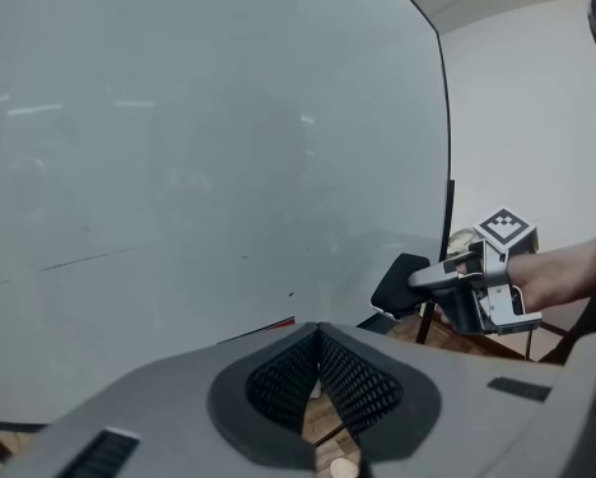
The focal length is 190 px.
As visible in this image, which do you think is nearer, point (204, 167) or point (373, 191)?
point (204, 167)

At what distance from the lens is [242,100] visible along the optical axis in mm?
176

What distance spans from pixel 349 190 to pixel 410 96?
1.052ft

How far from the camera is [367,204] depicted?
31.5cm

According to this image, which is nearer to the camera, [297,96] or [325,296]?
[297,96]

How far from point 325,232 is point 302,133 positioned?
0.139 m

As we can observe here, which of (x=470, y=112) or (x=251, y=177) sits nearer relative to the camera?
(x=251, y=177)

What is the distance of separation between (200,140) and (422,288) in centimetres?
33.2

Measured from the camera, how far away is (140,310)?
159 millimetres

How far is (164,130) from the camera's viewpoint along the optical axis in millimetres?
145

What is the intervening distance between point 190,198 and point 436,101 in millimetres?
673

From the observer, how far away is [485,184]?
0.951 meters

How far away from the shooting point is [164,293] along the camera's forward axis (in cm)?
17.2

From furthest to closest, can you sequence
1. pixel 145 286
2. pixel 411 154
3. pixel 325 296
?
pixel 411 154, pixel 325 296, pixel 145 286

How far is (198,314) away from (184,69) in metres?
0.255

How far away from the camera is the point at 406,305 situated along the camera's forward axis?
0.804ft

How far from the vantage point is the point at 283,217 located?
232mm

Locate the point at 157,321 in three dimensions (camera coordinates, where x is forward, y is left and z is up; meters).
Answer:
(0.170, 0.147, -0.087)

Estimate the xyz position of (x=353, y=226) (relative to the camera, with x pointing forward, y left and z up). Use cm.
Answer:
(30.5, -9.0, 2.1)

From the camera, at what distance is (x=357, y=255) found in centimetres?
32.3

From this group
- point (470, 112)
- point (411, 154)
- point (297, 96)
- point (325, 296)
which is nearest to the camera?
point (297, 96)

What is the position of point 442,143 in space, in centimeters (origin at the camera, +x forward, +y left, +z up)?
(45.6, -43.9, 29.2)

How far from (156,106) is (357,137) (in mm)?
271
